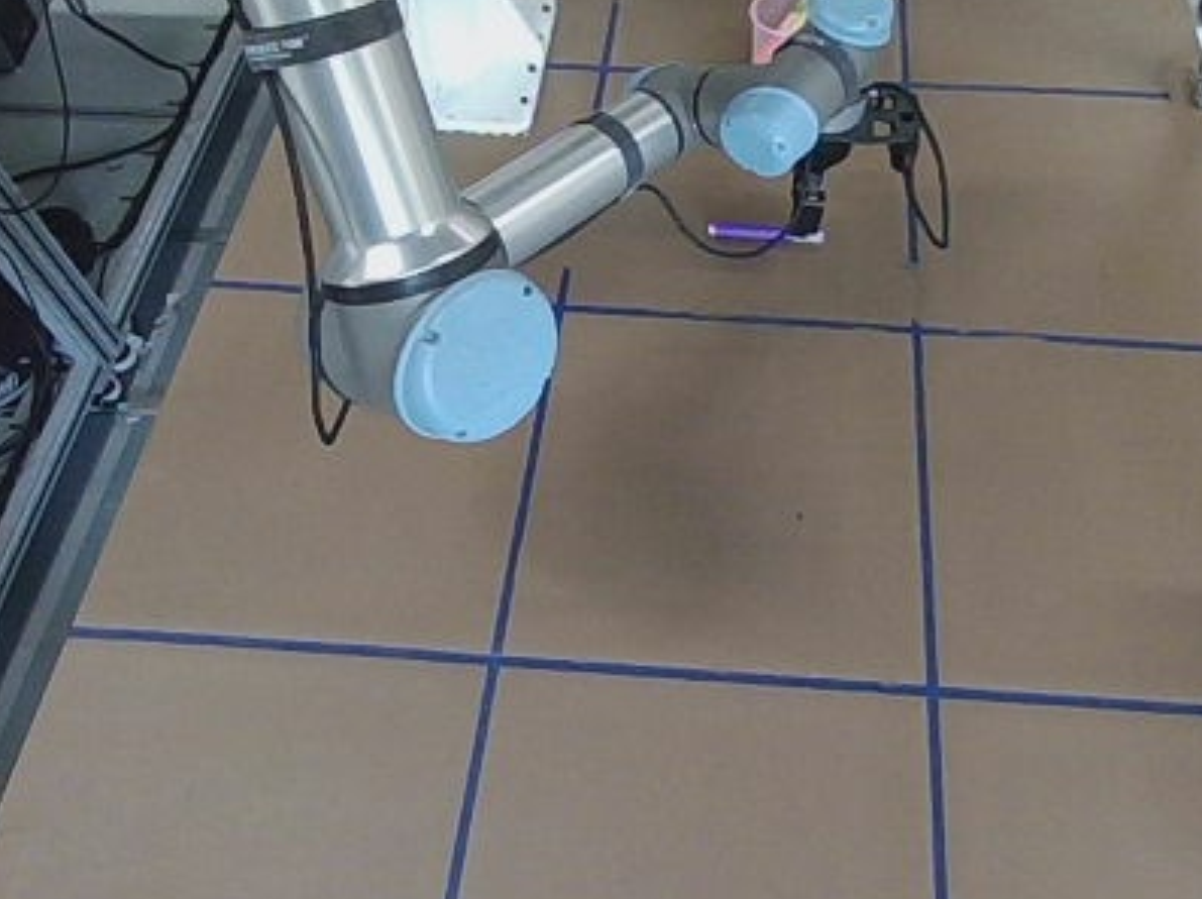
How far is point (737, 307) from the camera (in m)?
1.258
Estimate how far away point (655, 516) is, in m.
1.108
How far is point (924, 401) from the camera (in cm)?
118.6
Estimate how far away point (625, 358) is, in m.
1.219
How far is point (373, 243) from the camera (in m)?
0.695
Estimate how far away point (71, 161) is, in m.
2.355
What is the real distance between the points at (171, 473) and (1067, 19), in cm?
126.2
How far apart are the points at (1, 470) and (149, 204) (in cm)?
62.5
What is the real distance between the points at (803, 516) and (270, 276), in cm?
66.3
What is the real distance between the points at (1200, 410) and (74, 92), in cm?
247.8
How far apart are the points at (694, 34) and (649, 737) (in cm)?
94.0
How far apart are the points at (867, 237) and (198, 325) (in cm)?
76.2
